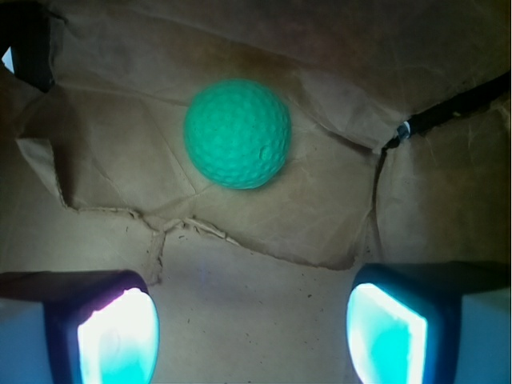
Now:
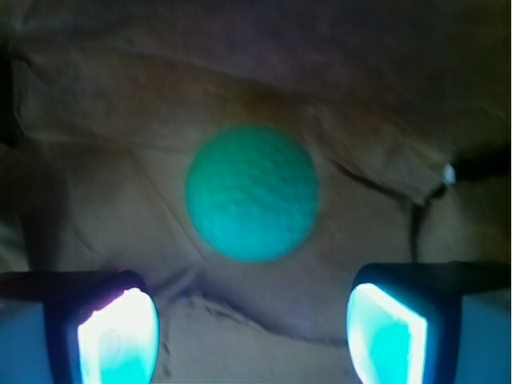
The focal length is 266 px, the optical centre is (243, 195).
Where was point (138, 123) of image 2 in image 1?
[150, 77]
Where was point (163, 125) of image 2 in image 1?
[171, 80]
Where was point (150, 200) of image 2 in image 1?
[156, 142]
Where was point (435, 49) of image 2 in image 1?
[378, 16]
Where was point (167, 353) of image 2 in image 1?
[160, 265]
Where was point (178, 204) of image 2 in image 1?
[179, 147]
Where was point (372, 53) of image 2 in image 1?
[333, 21]
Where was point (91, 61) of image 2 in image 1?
[116, 22]
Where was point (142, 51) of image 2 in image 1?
[157, 15]
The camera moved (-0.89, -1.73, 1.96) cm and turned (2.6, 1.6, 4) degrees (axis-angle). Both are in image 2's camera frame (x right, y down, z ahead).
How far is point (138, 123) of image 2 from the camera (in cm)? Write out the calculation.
Match in image 1: (150, 77)
Lens distortion: small
With the camera's turn undone = (150, 77) rotated by (-2.6, -1.6, -4) degrees = (136, 97)
Parallax in y = 97 - 123 = -26 px
Pixels from centre = 97 - 195 = -98 px
Depth = (focal length × move down - pixels from centre × move ahead) / parallax = (266 × (-1.73) - (-98) × 1.96) / (-26) = (-460.18 - (-192.08)) / (-26) = -268.1 / (-26) = 10.3 cm
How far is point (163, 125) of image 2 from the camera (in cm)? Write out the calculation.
Match in image 1: (171, 80)
Lens distortion: small
With the camera's turn undone = (171, 80) rotated by (-2.6, -1.6, -4) degrees = (157, 99)
Parallax in y = 99 - 125 = -26 px
Pixels from centre = 99 - 195 = -96 px
Depth = (focal length × move down - pixels from centre × move ahead) / parallax = (266 × (-1.73) - (-96) × 1.96) / (-26) = (-460.18 - (-188.16)) / (-26) = -272.02 / (-26) = 10.5 cm
